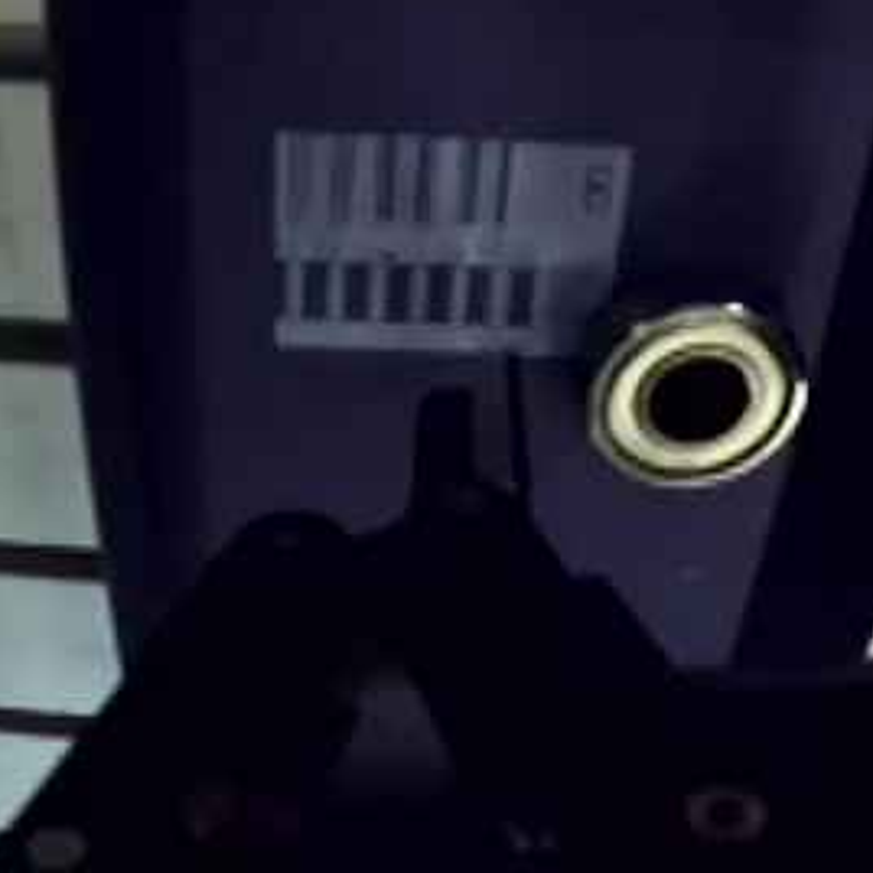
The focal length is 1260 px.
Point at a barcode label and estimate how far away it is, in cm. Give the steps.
Location: (444, 232)
Opposite edges: (275, 239), (617, 248)
Apparent size = sqrt((617 - 275)^2 + (248 - 239)^2) = 342 px
Actual size ≈ 5.0 cm
Depth = focal length * actual size / apparent size = 1260 * 5.0 / 342 = 18.4 cm
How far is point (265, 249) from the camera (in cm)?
18.1
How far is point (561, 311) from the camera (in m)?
0.189
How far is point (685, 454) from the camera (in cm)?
18.8
